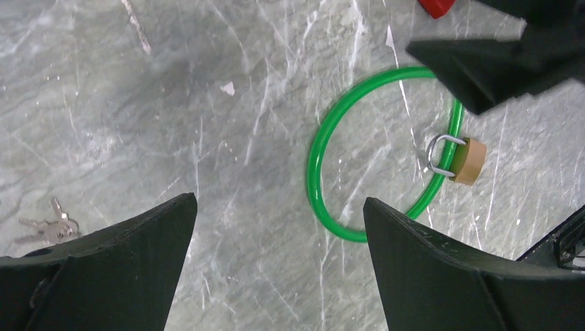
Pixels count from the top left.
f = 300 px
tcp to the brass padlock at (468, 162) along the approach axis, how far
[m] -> 0.157
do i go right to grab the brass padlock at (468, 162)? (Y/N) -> Y
